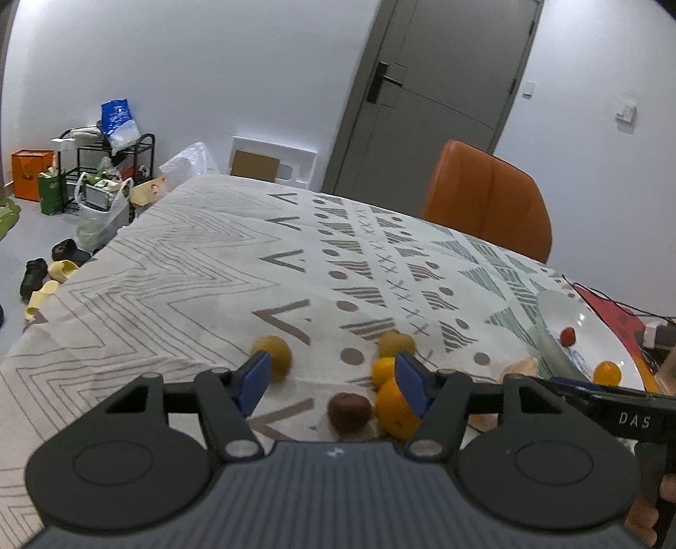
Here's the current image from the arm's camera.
Work out whether the surface at 481,186 or the oranges at 391,399 is the more distant one. Answer: The surface at 481,186.
Work out whether the brown fruit at 350,413 or the surface at 127,57 is the more distant one. Answer: The surface at 127,57.
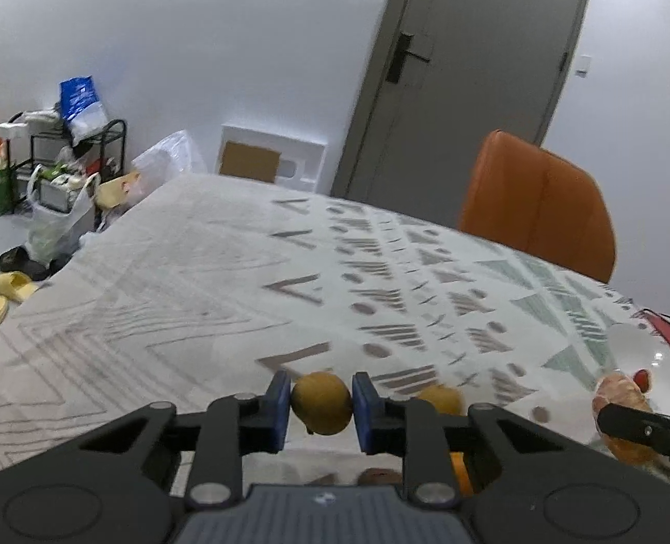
Work out whether the round yellow-brown fruit at 320,401 or the rack at 122,136 is the more distant one. Answer: The rack.
Work out whether the surface at 229,220 or the surface at 296,164 is the more distant one. Answer: The surface at 296,164.
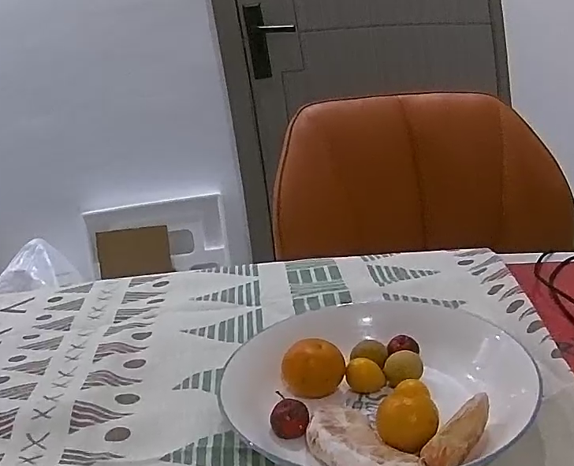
Work out whether the orange chair at 424,176 or the patterned tablecloth at 74,421 is the more distant one. Answer: The orange chair.
Work out whether the white bowl at 500,349 or the surface at 268,79 is the more distant one. Answer: The surface at 268,79.
